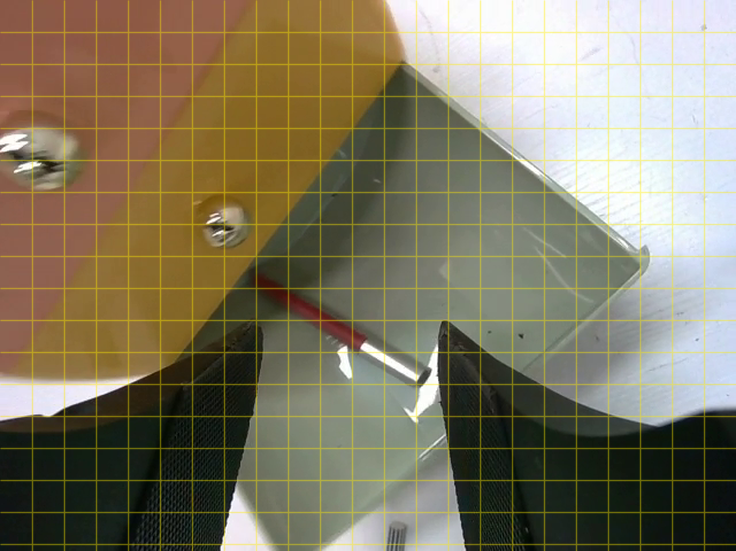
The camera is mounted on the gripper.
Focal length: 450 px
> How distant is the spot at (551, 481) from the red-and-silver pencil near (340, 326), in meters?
about 0.24 metres
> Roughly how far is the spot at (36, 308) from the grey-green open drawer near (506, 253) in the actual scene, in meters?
about 0.21 metres
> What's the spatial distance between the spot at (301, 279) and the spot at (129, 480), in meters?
about 0.25 metres
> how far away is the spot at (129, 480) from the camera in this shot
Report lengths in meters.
about 0.07 metres
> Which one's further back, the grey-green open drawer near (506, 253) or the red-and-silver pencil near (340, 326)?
the red-and-silver pencil
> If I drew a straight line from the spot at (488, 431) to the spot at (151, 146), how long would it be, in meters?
about 0.14 metres
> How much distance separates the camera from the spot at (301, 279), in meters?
about 0.31 metres
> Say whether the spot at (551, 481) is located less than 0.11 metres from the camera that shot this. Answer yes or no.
yes
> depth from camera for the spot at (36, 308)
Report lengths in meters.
about 0.17 metres
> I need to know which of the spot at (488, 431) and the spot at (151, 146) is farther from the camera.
the spot at (151, 146)
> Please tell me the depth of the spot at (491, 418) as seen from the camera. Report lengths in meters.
about 0.09 metres
